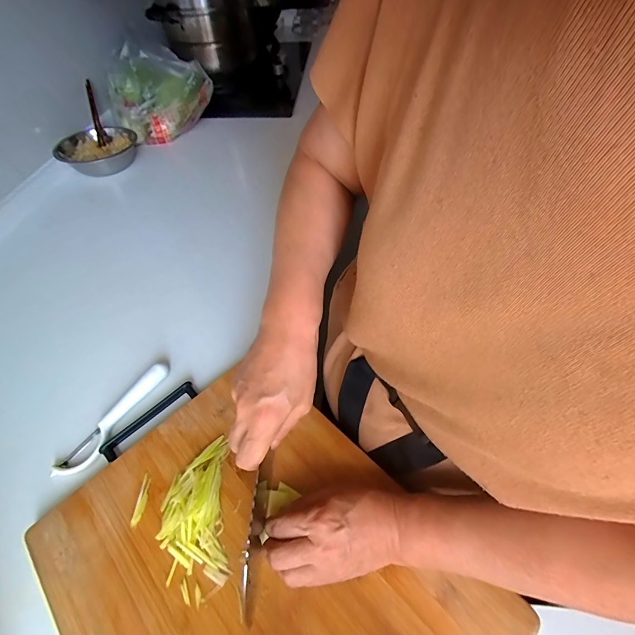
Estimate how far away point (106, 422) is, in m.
0.401
